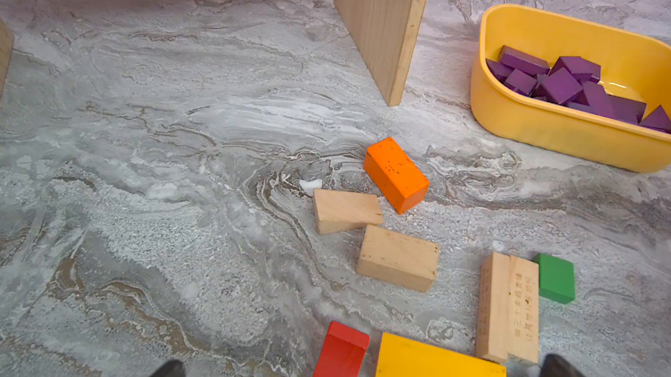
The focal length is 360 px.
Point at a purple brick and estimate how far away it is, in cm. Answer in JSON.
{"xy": [586, 71], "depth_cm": 40.5}
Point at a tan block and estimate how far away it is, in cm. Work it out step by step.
Position in the image: (398, 259)
Endpoints: (361, 248), (436, 270)
Apparent size = √((436 − 361)² + (270 − 248)²) = 78 px
Physical size ≈ 6.0 cm
Distance = focal length × physical size / apparent size = 360 × 6.0 / 78 = 27.7 cm
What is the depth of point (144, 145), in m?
0.338
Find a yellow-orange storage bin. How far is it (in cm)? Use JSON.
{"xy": [646, 71], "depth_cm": 44.0}
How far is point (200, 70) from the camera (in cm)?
40.2
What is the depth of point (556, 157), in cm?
39.2
